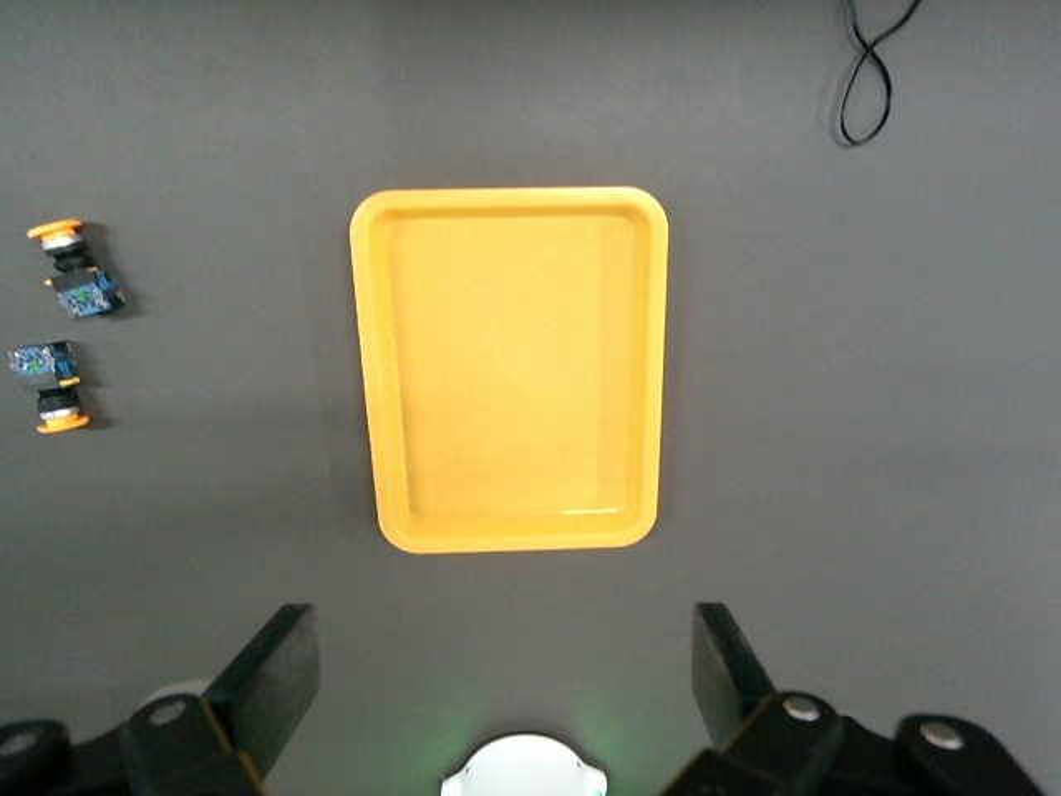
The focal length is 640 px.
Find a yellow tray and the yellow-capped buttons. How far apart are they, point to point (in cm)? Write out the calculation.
Yellow tray: at (511, 365), depth ≈ 59.7 cm
Yellow-capped buttons: at (50, 383), depth ≈ 56.3 cm
Offset in the image plane ≈ 40.8 cm
Depth offset = 59.7 − 56.3 = 3.4 cm
Straight-line distance = √(offset in the image plane² + depth offset²) = √(40.8² + 3.4²) = 40.9 cm
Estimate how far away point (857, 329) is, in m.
0.599
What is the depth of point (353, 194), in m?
0.550
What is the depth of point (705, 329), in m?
0.594
